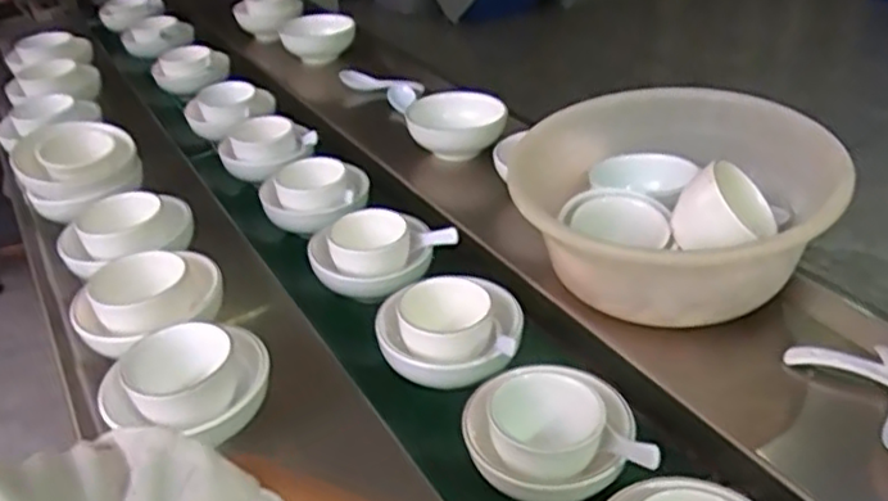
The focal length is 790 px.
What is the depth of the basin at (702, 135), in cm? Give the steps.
Endpoints: (506, 184), (856, 184)
Physical span: about 30.8 cm
Span in pixels = 856 - 506 = 350 px
Distance = focal length * physical span / span in pixels = 790 * 30.8 / 350 = 69.5 cm
